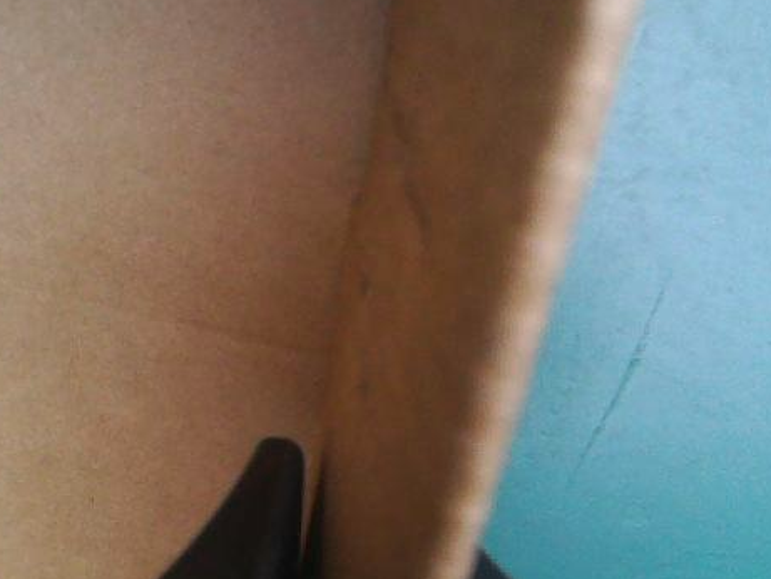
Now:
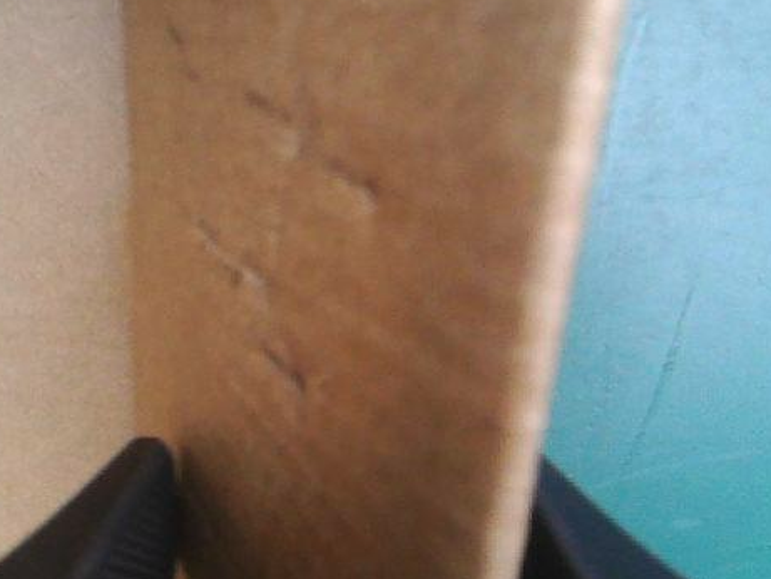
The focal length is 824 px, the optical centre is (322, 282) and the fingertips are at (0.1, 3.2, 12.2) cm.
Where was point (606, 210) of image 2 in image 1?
[591, 203]
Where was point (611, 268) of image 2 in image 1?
[590, 261]
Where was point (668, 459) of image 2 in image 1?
[624, 454]
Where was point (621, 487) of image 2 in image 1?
[578, 478]
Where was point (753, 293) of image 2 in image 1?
[721, 299]
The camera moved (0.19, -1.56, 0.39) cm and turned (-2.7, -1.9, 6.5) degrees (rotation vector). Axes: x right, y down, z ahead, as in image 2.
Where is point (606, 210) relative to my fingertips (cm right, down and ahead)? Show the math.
Match in image 1: (591, 203)
Lens distortion: small
Without the rotation = (591, 203) rotated by (2.7, 1.9, -6.5) degrees = (610, 130)
Shift in y = 130 − 210 = -80 px
Pixels from centre = 130 − 282 = -152 px
Depth = (focal length × move down − pixels from centre × move ahead) ÷ shift = (824 × (-1.56) − (-152) × 0.39) ÷ (-80) = (-1285.44 − (-59.28)) ÷ (-80) = -1226.16 ÷ (-80) = 15.3 cm
Right of the camera = (x − centre x) × depth ÷ focal length = (606 − 322) × 15.3 ÷ 824 = 5.3 cm
Down from the camera = (y − centre y) × depth ÷ focal length = (210 − 282) × 15.3 ÷ 824 = -1.3 cm
Offset = (right, down, depth) − fingertips = (5.3, -1.3, 15.3) − (0.1, 3.2, 12.2) = (5.2, -4.5, 3.1) cm
Between the fingers? no
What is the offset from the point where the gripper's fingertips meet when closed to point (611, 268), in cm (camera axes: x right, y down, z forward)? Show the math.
Match in image 1: (590, 261)
Lens distortion: small
Without the rotation = (590, 261) rotated by (2.7, 1.9, -6.5) degrees = (615, 189)
Shift in y = 189 − 268 = -79 px
Pixels from centre = 189 − 282 = -93 px
Depth = (focal length × move down − pixels from centre × move ahead) ÷ shift = (824 × (-1.56) − (-93) × 0.39) ÷ (-79) = (-1285.44 − (-36.27)) ÷ (-79) = -1249.17 ÷ (-79) = 15.8 cm
Right of the camera = (x − centre x) × depth ÷ focal length = (611 − 322) × 15.8 ÷ 824 = 5.5 cm
Down from the camera = (y − centre y) × depth ÷ focal length = (268 − 282) × 15.8 ÷ 824 = -0.3 cm
Offset = (right, down, depth) − fingertips = (5.5, -0.3, 15.8) − (0.1, 3.2, 12.2) = (5.4, -3.5, 3.6) cm
Between the fingers? no
